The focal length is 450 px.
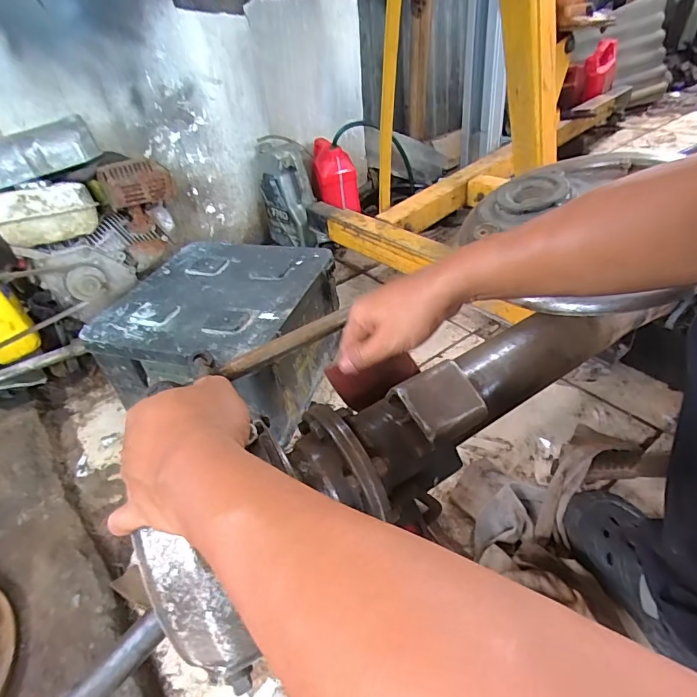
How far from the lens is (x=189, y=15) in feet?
3.400

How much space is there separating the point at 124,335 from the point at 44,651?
446mm

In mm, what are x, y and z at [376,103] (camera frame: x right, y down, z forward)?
(96, -832, 1536)

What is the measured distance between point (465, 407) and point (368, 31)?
1457mm

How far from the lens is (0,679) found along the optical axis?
1.812 ft

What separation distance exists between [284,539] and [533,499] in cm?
59.2

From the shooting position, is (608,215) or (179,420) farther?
(608,215)

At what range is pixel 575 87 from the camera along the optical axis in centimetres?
158.6

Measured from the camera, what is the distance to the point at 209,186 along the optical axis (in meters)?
1.276

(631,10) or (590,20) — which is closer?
(590,20)

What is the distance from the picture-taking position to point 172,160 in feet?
3.860

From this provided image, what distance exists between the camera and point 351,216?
1161 mm

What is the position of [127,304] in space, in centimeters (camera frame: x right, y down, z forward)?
(-40.7, -8.2, 83.3)

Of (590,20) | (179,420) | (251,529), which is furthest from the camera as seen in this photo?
(590,20)

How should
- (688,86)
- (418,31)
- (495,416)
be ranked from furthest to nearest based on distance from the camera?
(688,86)
(418,31)
(495,416)

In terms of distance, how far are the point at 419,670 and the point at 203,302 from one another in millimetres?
794

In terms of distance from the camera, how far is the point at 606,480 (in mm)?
679

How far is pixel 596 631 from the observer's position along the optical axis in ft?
0.446

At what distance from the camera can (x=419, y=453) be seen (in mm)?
399

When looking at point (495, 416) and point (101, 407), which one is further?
point (101, 407)

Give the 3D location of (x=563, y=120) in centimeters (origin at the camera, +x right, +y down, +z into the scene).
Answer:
(69.8, -74.0, 146.2)

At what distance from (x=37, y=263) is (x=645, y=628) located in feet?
3.771

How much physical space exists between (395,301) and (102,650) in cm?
57.1
